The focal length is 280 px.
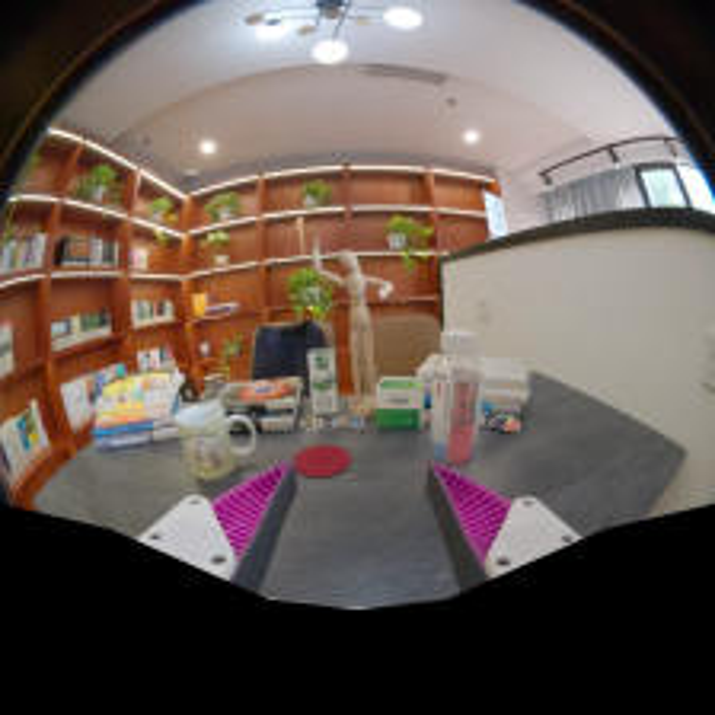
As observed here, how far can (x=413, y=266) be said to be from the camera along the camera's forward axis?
2.35m

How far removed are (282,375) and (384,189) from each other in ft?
6.70

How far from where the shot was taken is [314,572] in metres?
0.21

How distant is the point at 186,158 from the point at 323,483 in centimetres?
257.2

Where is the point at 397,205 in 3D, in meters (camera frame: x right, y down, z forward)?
(0.335, -1.318, 2.184)

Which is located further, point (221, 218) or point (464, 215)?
point (464, 215)

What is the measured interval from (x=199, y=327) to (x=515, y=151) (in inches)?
138.30

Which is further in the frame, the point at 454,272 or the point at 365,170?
the point at 365,170

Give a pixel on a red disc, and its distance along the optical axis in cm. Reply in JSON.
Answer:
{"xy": [323, 464], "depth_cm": 42.0}

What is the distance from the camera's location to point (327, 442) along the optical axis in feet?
1.62

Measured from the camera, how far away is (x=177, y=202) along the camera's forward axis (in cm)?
191.9

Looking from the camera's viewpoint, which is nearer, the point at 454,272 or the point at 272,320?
the point at 454,272

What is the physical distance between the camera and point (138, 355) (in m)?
1.60

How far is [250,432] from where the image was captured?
532 millimetres

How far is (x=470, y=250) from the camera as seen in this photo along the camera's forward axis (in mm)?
1054

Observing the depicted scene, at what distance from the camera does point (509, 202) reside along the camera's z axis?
219.6 cm

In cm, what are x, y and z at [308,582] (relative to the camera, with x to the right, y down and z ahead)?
(-5.1, 22.4, 20.2)

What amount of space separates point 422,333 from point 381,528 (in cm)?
98.3

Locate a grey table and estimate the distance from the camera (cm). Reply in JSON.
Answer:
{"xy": [352, 528], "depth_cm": 28.4}
